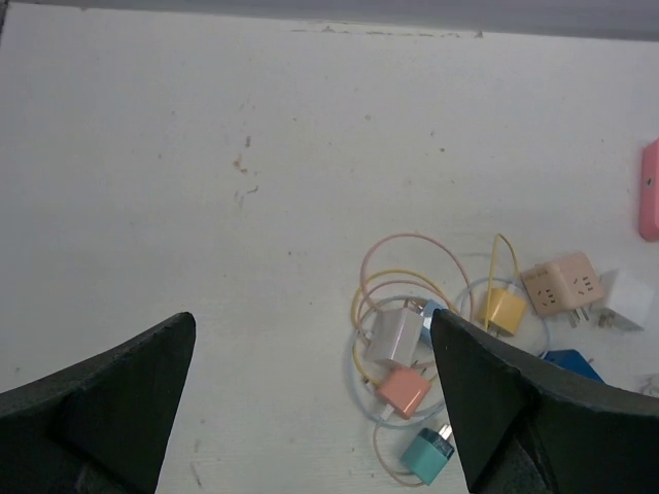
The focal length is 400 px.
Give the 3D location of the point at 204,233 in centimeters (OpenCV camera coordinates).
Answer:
(-15.3, -2.0, 46.4)

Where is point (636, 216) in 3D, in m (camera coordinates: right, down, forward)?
(0.414, -0.046, 0.546)

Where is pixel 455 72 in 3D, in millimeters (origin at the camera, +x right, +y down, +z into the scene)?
(173, -258, 578)

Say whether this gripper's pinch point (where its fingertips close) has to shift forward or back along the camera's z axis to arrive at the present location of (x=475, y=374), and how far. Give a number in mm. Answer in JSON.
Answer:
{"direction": "back", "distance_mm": 44}

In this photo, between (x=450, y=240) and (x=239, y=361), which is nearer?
(x=239, y=361)

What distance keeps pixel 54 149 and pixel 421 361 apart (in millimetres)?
495

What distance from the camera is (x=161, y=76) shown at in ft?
1.690

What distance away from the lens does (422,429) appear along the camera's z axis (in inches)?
16.83

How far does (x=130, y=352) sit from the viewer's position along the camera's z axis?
102 millimetres

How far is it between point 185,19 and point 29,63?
0.202 metres

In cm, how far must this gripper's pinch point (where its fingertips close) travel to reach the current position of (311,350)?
30.6

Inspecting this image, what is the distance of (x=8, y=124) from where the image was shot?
0.471 meters

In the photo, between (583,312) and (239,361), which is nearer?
(239,361)

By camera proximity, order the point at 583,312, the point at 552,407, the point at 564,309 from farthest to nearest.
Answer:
1. the point at 583,312
2. the point at 564,309
3. the point at 552,407

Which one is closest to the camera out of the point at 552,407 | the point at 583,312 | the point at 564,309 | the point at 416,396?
the point at 552,407

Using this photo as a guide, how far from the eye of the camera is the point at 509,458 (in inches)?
3.37

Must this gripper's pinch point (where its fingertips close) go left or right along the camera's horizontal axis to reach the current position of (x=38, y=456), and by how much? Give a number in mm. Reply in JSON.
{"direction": "left", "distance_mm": 43}

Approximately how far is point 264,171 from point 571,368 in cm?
40.8

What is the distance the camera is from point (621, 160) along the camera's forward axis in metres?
0.571

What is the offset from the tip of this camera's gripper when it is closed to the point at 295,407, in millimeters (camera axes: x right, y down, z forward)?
(-35, 141, 275)

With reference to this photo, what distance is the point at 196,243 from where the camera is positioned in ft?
1.506

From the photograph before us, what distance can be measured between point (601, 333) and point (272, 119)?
1.619 ft

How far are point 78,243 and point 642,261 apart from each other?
0.698m

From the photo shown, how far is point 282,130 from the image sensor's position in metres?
0.515

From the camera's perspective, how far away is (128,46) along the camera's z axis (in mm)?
522

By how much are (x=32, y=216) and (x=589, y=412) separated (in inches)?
21.39
